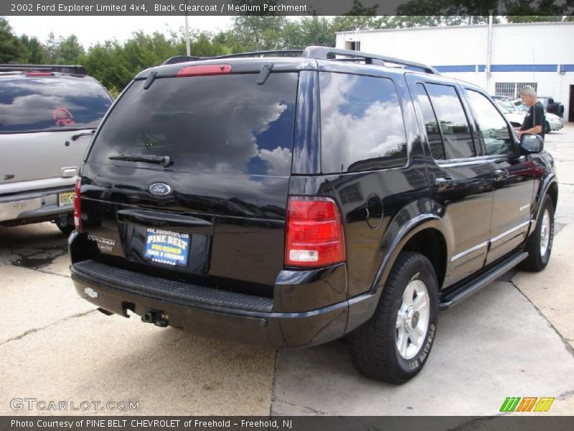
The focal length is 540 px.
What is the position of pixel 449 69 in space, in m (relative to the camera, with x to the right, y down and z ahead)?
(11.51, -10.34, 38.47)

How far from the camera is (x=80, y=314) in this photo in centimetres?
442

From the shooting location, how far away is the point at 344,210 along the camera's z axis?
8.77 ft

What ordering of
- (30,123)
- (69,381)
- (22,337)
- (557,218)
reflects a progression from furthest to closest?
(557,218) → (30,123) → (22,337) → (69,381)

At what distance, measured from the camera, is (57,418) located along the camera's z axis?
297 cm

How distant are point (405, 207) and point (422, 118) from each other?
719 mm

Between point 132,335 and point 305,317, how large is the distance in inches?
75.2

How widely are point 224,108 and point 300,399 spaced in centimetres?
172

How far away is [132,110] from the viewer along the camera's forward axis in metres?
3.31

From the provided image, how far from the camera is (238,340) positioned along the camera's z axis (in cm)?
270

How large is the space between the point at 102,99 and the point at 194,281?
4.35 m

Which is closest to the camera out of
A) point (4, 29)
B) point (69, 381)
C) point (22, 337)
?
point (69, 381)

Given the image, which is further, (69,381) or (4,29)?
(4,29)

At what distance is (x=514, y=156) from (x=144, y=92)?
3068mm

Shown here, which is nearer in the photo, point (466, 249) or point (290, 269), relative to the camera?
point (290, 269)

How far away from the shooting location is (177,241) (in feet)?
9.55

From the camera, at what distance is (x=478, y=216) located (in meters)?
3.91

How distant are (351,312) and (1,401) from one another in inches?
82.4

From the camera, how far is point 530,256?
5359 mm

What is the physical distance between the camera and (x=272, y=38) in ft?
211

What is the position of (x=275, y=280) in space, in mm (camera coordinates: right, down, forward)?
(-54, 313, 2623)

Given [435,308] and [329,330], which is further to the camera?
[435,308]

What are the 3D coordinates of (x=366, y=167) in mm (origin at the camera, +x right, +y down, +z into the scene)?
(421, -253, 2885)
